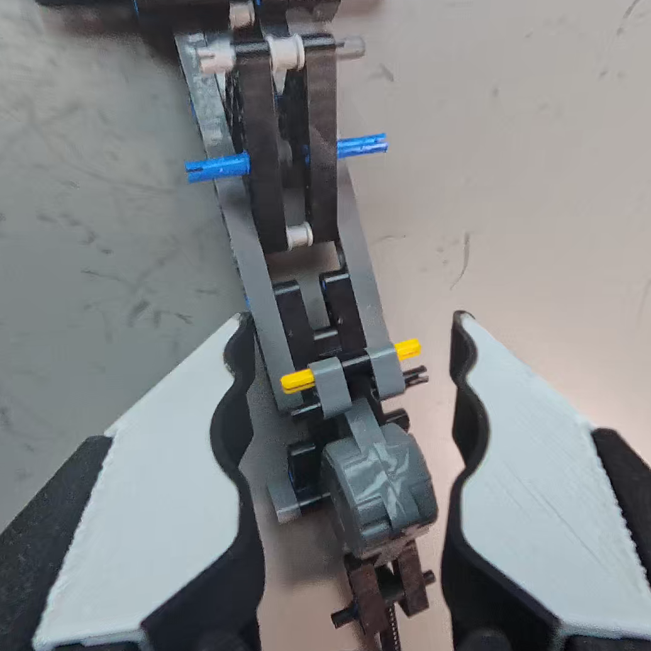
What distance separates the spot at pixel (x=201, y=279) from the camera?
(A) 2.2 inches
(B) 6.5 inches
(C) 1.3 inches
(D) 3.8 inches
B
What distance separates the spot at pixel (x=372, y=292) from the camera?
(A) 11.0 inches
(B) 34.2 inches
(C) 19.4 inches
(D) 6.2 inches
D
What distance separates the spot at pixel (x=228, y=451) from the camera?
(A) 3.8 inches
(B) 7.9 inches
A
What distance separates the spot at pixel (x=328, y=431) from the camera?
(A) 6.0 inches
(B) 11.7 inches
A
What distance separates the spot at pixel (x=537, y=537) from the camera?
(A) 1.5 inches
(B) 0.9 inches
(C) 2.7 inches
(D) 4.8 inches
C
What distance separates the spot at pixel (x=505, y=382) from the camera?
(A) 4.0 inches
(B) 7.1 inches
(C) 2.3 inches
A
